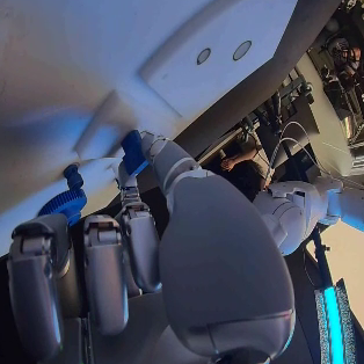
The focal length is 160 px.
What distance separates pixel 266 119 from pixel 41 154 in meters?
0.854

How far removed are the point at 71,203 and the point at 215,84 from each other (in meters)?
0.192

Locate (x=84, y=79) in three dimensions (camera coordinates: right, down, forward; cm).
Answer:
(-4.9, -4.4, 6.5)

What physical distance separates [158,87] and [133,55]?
3.6 centimetres

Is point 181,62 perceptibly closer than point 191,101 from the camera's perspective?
Yes

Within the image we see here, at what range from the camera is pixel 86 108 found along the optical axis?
8.1 centimetres

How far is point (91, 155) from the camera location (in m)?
0.116

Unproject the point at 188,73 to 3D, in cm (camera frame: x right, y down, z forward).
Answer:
(0.6, -7.1, 11.9)

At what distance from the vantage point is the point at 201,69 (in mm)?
125

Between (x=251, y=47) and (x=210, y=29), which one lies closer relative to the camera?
(x=210, y=29)

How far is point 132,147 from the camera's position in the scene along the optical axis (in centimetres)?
13.3

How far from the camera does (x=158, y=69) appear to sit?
9.4 centimetres

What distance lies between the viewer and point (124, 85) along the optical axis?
90 mm

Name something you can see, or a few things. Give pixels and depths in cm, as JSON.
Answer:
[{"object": "blue gear", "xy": [64, 200], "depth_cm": 13.1}]

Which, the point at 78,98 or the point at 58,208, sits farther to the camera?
the point at 58,208

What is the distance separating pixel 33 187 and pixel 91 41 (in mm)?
100

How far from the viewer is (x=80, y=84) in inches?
2.58

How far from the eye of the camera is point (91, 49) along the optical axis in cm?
5.6
